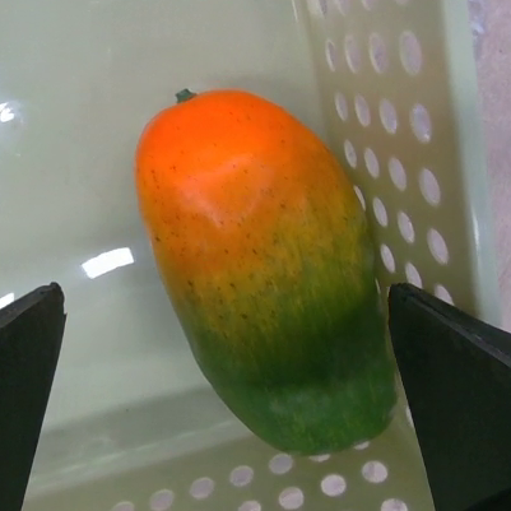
How wide is the orange-green fruit, so I know how far to open the claw? Report lengths in inches. 2.2 in
Sanity check: how long is the orange-green fruit really? Report lengths in inches. 4.2 in
